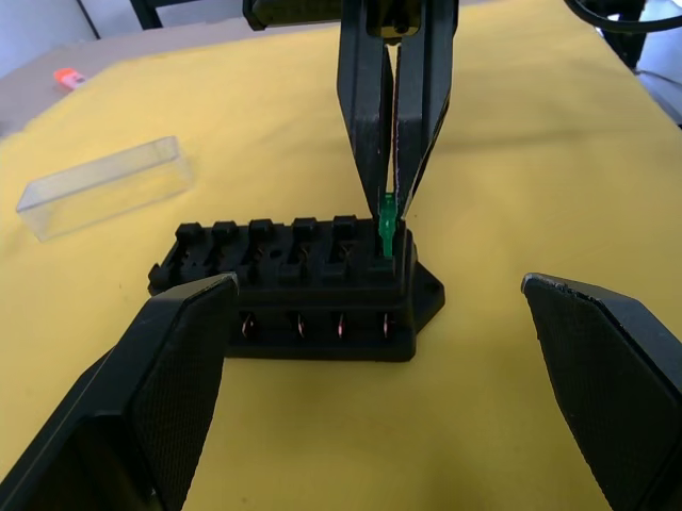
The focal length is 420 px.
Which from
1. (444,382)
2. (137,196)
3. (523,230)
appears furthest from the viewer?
(137,196)

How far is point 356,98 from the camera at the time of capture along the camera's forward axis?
0.424ft

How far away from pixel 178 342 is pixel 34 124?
0.441 m

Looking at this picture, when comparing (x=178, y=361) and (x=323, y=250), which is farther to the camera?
(x=323, y=250)

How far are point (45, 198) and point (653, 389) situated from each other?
0.281 meters

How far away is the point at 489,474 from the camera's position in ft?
0.340

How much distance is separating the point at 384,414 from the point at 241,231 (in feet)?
0.272

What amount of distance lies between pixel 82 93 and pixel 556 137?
0.457 metres

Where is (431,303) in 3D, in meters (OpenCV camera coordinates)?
(0.032, 0.019, 0.144)

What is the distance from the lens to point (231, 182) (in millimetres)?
241

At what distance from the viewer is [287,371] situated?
0.143 m

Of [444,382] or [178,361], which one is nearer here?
[178,361]

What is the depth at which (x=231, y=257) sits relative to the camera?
0.492 feet

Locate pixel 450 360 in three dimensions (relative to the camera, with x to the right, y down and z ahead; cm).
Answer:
(3.5, 3.5, 13.1)

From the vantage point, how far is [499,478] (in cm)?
10.2

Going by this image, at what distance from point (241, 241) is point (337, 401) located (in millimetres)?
66

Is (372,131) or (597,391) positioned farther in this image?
(372,131)

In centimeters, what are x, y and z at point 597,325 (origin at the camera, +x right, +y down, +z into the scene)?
(4.6, 1.3, 7.3)

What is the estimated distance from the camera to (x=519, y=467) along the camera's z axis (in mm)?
103

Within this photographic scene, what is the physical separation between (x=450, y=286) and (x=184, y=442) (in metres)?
0.109

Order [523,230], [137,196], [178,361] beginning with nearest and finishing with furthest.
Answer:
1. [178,361]
2. [523,230]
3. [137,196]

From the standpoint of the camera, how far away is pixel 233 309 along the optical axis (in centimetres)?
10.0

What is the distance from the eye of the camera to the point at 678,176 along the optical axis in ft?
0.569
